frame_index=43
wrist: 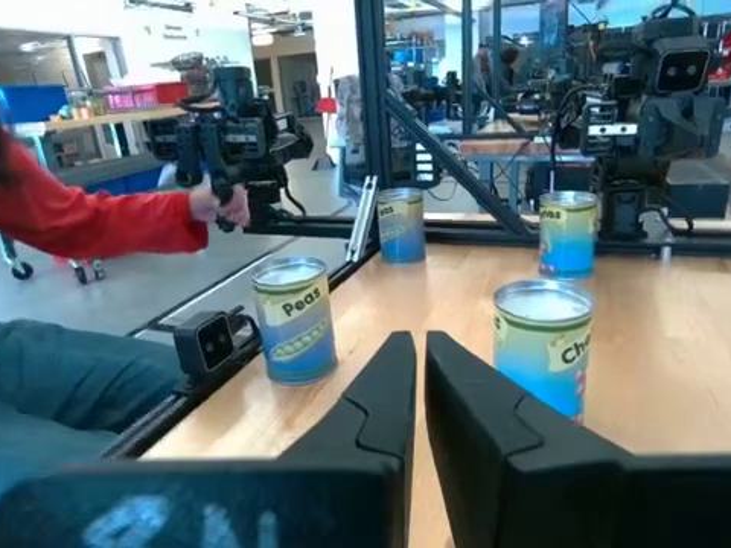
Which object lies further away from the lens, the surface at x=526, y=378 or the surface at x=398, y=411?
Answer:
Of the surface at x=526, y=378 and the surface at x=398, y=411, the one sitting further away is the surface at x=526, y=378.
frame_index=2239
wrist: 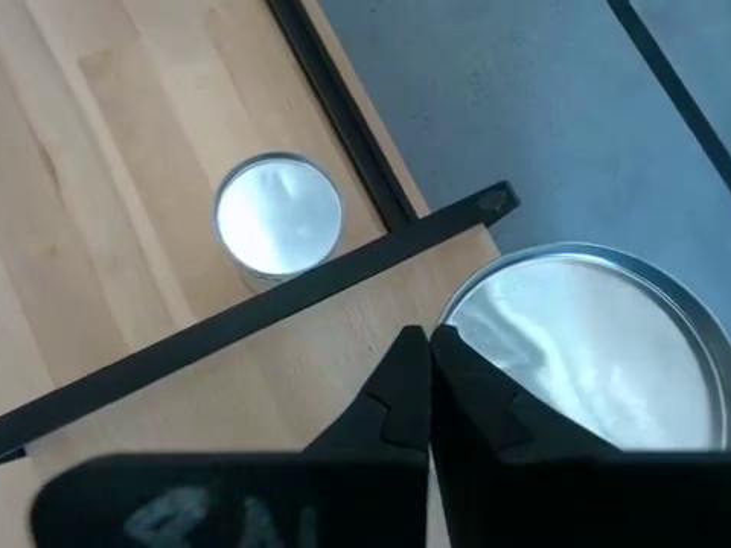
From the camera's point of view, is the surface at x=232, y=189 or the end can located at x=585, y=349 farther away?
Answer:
Of the end can located at x=585, y=349 and the surface at x=232, y=189, the more distant from the viewpoint is the surface at x=232, y=189.
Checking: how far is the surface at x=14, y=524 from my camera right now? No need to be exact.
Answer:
The camera is separated from the surface at x=14, y=524 by 12 inches.
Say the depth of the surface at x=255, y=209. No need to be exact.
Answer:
The surface at x=255, y=209 appears at a camera distance of 10 inches.
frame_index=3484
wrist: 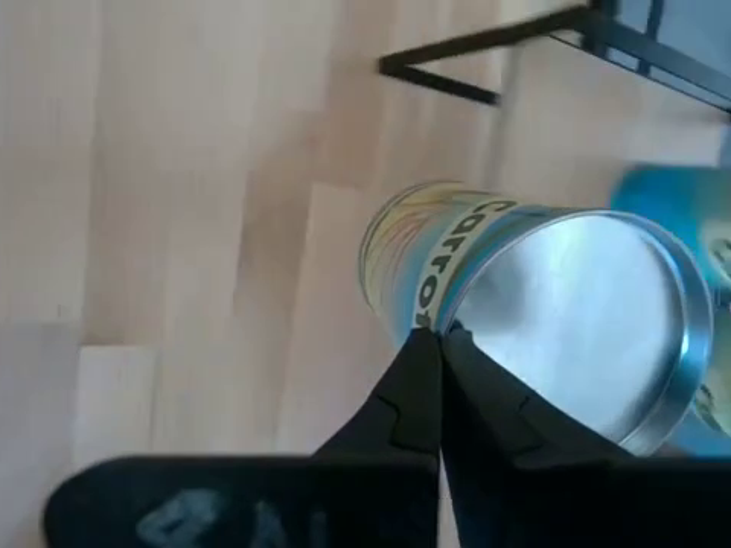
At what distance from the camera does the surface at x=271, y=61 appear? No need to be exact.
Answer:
In this image, the depth of the surface at x=271, y=61 is roughly 13 inches.
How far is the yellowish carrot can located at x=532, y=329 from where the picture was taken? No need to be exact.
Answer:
From the look of it, the yellowish carrot can located at x=532, y=329 is 5 inches from the camera.
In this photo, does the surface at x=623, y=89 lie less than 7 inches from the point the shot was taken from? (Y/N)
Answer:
N
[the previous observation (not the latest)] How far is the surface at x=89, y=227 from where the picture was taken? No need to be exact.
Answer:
The z-distance from the camera to the surface at x=89, y=227 is 13 inches.
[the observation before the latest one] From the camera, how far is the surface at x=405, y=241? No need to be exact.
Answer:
The depth of the surface at x=405, y=241 is 7 inches.
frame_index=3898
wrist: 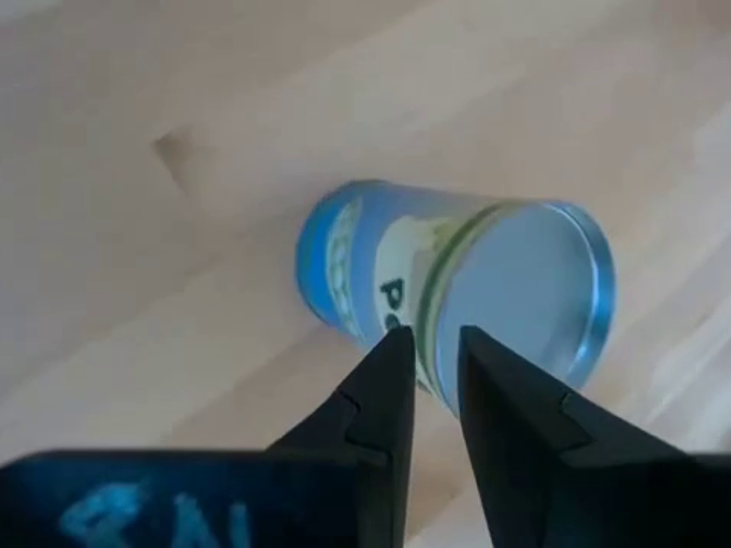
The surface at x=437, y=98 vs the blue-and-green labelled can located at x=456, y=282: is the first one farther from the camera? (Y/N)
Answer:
Y
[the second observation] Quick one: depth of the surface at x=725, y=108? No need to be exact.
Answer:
From the lens, the surface at x=725, y=108 is about 55 inches away.
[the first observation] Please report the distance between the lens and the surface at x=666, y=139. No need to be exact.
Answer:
The camera depth at the surface at x=666, y=139 is 19 inches.
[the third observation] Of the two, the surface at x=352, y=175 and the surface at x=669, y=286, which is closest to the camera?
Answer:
Of the surface at x=352, y=175 and the surface at x=669, y=286, the camera is closer to the surface at x=669, y=286.
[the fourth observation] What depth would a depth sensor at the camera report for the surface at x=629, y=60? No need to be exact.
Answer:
Measured from the camera, the surface at x=629, y=60 is 11 inches away.
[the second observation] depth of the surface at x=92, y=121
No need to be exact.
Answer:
The estimated depth of the surface at x=92, y=121 from the camera is 14 inches.
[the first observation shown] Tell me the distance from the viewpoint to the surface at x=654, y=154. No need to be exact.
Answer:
The estimated depth of the surface at x=654, y=154 from the camera is 19 inches.
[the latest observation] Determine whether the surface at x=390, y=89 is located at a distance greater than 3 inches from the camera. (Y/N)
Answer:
Y
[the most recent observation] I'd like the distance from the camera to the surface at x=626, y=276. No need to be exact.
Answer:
The surface at x=626, y=276 sits 13 inches from the camera.
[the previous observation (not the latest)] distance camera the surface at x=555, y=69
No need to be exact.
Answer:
The range from the camera to the surface at x=555, y=69 is 10 inches.
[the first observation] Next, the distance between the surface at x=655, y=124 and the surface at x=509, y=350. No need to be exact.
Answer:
The distance from the surface at x=655, y=124 to the surface at x=509, y=350 is 13 inches.
